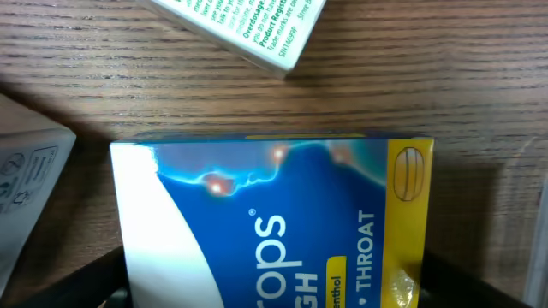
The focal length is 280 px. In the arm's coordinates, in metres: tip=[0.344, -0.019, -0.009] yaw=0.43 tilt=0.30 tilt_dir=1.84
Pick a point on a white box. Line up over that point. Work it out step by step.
White box: at (37, 140)
Where the gripper would land: (272, 252)
Offset right in the image ~ -0.063 m
Offset up in the image ~ 0.040 m
Image right, in the arm's axes = (cos(yaw), sin(yaw)) = (cos(0.43), sin(0.43)) = (0.909, 0.417)
Image up, in the arm's axes = (-sin(yaw), cos(yaw)) = (-0.417, 0.909)
Move = offset right * image right + offset up * image up = -0.063 * (0.909, 0.417) + 0.040 * (-0.417, 0.909) = (-0.074, 0.010) m
Goal = tip + move = (0.344, -0.019) + (-0.074, 0.010) = (0.270, -0.009) m
Distance to move = sqrt((-0.074)**2 + 0.010**2) = 0.075 m
Lined up before moving (within 0.02 m)? 0.075 >= 0.02, so no
